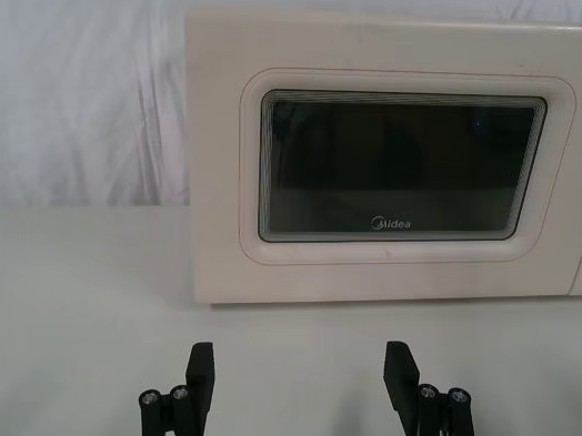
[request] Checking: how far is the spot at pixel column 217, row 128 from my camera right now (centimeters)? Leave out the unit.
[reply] 32.0
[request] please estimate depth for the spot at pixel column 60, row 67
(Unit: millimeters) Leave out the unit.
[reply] 593
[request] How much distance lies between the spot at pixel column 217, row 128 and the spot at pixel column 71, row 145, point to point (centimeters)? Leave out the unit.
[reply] 41.6
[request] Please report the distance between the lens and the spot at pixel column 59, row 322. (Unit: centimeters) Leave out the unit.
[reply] 38.1
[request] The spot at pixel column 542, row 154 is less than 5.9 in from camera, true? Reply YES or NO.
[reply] NO.
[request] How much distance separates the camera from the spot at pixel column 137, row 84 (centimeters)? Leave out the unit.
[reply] 61.2
